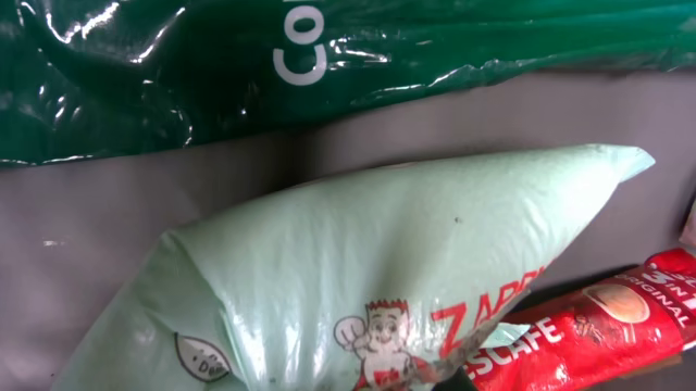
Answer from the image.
how far away is point (x=586, y=260) from the camera in this shot
Answer in inches.
=> approximately 4.6 inches
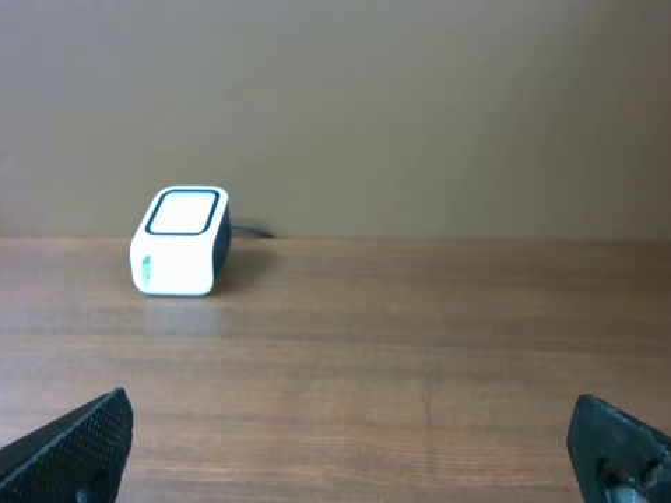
how far away is point (x=111, y=180) from the camera in this shot
Answer in inches.
=> approximately 24.4 inches
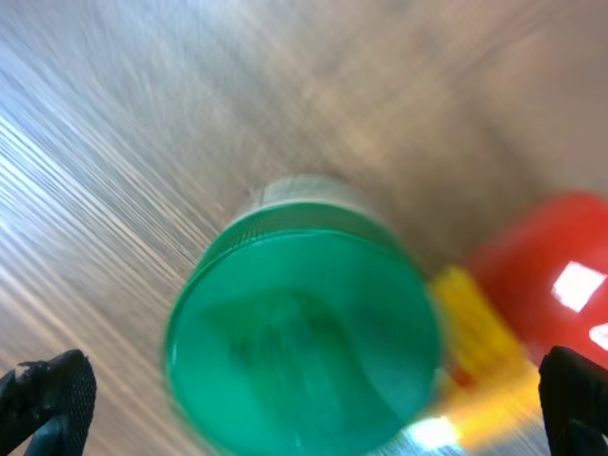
how far away is point (x=373, y=317) from the camera in this shot
Answer in inches.
=> approximately 4.1 inches
